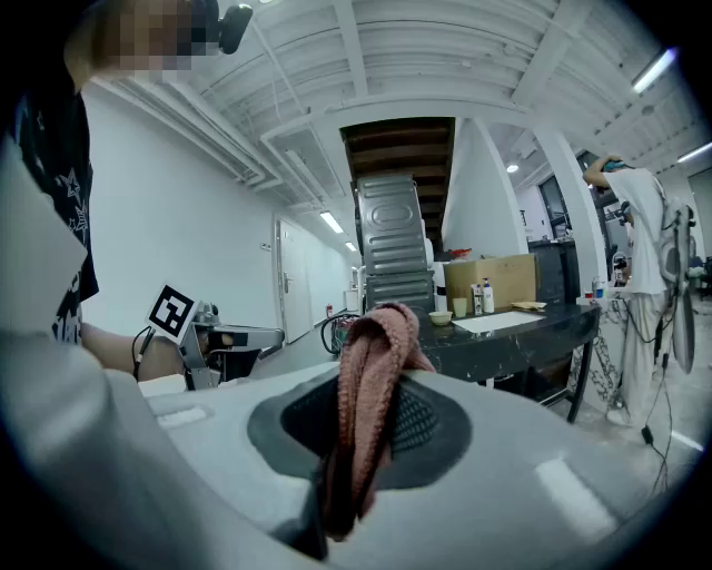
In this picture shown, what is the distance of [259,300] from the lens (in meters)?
2.009

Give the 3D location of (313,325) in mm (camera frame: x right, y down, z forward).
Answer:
(-969, 910, 3365)

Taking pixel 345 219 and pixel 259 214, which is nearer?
pixel 259 214

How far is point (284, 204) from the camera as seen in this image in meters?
2.669

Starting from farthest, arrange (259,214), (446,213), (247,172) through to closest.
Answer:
(446,213)
(259,214)
(247,172)

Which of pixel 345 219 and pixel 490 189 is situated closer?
pixel 490 189

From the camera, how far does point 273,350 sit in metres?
2.108

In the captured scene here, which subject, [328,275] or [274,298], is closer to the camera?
[274,298]

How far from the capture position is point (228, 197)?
1549 millimetres

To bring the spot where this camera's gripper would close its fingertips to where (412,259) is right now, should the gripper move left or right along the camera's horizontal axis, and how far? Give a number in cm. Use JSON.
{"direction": "right", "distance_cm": 40.3}

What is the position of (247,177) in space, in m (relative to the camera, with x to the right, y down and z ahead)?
(-1.429, -1.328, 1.707)

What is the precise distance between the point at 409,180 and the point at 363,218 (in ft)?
1.693

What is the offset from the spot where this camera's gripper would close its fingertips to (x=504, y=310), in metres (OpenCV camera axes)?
(0.873, 0.116, 0.713)

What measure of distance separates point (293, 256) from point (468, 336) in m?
2.886

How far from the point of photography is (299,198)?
269.6 centimetres

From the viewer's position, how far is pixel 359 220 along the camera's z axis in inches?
51.79

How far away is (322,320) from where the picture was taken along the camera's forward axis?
3821mm

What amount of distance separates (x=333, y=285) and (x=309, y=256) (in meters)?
1.158

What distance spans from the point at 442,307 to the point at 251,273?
2299mm

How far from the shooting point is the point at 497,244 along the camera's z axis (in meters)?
1.334

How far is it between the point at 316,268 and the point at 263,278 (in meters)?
1.735

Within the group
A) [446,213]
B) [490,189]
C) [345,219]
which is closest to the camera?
[490,189]

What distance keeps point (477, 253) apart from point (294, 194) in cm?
286.1

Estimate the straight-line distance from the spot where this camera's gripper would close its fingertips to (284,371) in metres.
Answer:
1.965

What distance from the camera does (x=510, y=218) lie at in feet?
3.647

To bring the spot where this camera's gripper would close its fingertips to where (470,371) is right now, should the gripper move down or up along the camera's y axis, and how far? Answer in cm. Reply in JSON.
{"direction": "down", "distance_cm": 24.7}

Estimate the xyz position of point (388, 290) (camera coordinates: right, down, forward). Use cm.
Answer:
(21.9, 6.1, 125.6)
